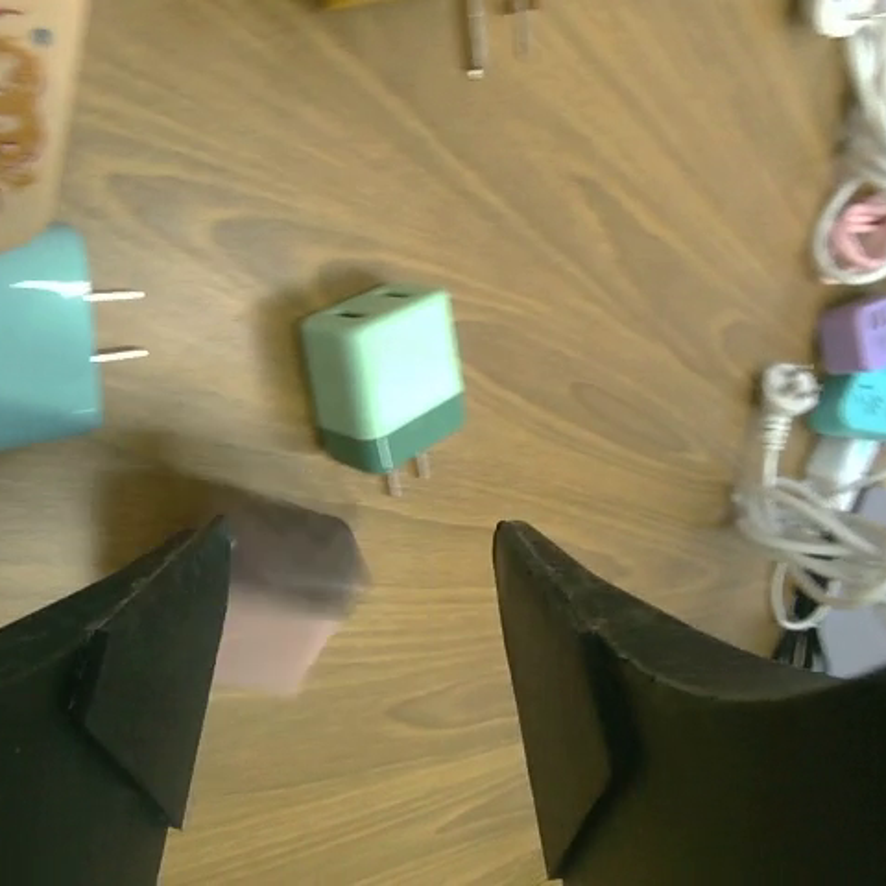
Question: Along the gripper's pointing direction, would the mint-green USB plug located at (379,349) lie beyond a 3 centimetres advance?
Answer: Yes

